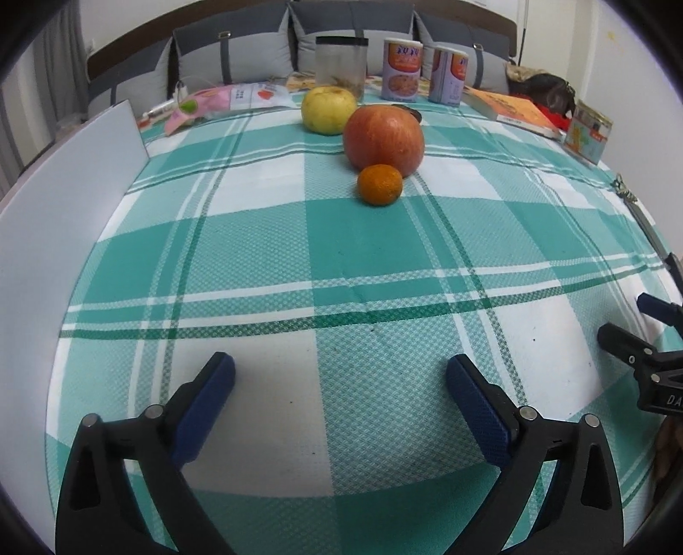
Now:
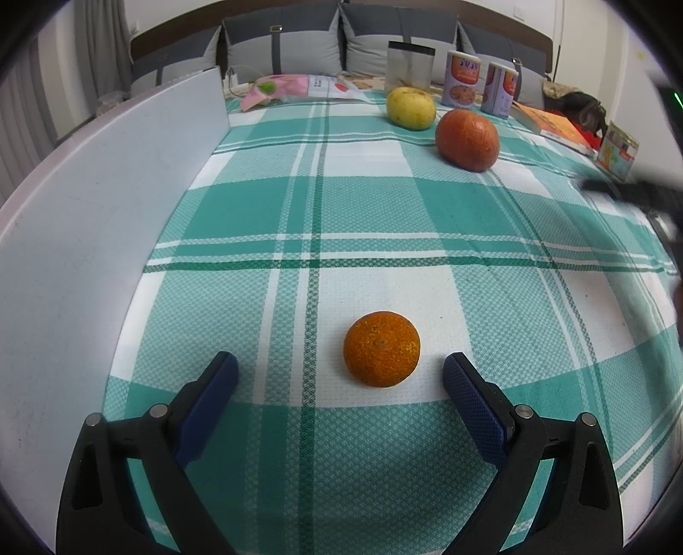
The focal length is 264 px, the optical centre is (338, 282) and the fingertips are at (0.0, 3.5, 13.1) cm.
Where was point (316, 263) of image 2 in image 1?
[174, 333]
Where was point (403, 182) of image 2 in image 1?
[290, 211]
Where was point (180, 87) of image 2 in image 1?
[89, 130]
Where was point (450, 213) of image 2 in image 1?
[338, 248]
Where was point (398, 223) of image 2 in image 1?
[266, 272]
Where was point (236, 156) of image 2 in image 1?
[141, 196]
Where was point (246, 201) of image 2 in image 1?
[133, 257]
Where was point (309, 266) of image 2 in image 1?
[167, 337]
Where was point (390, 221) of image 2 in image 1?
[258, 271]
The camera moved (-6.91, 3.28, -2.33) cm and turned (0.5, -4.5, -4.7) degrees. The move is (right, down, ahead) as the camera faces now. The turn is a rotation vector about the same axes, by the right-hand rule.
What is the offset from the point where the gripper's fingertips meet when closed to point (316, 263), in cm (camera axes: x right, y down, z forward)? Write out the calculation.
Match in image 1: (174, 333)
Lens distortion: too large to triangulate
Depth ≈ 15.1 cm
Right of the camera = (x − centre x) × depth ÷ focal length = (316 − 338) × 15.1 ÷ 264 = -1.3 cm
Down from the camera = (y − centre y) × depth ÷ focal length = (263 − 282) × 15.1 ÷ 264 = -1.1 cm
Offset = (right, down, depth) − fingertips = (-1.3, -1.1, 15.1) − (0.0, 3.5, 13.1) = (-1.3, -4.6, 2.0) cm
Would closing now pinch that exact spot? no
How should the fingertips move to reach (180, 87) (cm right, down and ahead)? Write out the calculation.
Match in image 1: (89, 130)
Lens distortion: too large to triangulate
Depth ≈ 16.1 cm
Right of the camera ≈ -14.7 cm
Down from the camera ≈ -18.1 cm
Offset = (right, down, depth) − fingertips = (-14.7, -18.1, 16.1) − (0.0, 3.5, 13.1) = (-14.7, -21.6, 3.0) cm
Would closing now pinch that exact spot? no
